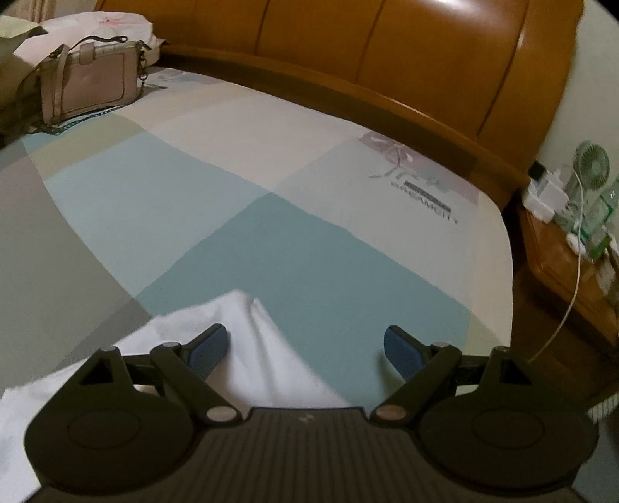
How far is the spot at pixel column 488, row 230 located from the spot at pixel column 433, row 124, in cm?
22.6 cm.
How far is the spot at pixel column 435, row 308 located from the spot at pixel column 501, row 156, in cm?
38.7 cm.
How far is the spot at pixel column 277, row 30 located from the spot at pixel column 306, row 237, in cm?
55.4 cm.
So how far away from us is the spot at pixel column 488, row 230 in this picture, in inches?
14.5 in.
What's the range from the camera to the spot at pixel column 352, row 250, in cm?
26.8 cm.
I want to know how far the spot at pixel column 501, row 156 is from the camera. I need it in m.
0.421 m.
